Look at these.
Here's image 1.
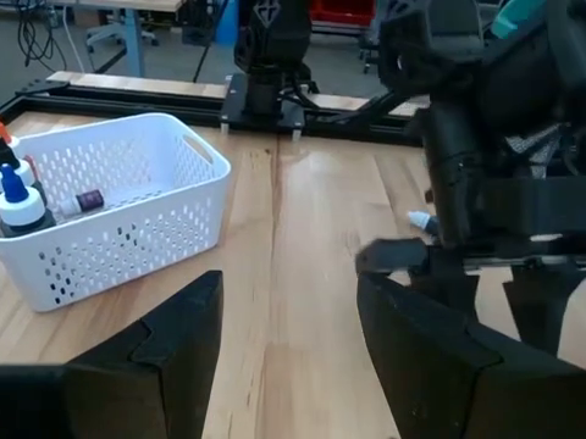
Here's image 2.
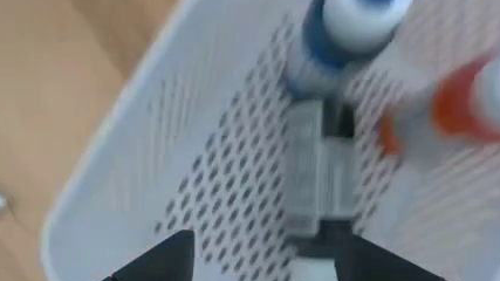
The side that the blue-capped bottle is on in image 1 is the left.
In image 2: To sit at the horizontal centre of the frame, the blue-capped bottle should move left.
